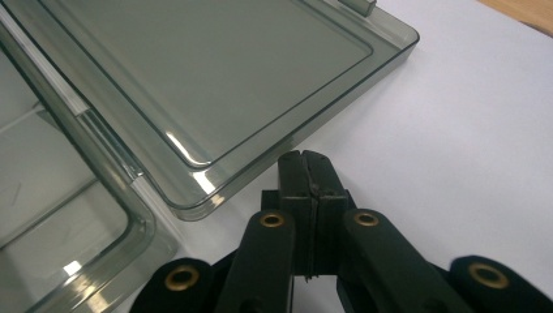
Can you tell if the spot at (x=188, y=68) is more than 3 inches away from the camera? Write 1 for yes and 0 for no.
1

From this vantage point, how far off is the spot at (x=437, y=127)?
Somewhere near 5.0 inches.

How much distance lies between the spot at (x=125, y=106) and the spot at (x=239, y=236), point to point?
roughly 3.1 inches

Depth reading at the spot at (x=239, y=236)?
Around 4.3 inches.

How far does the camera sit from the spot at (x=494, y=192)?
I'd say 4.5 inches.

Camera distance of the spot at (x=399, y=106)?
Close to 5.2 inches.

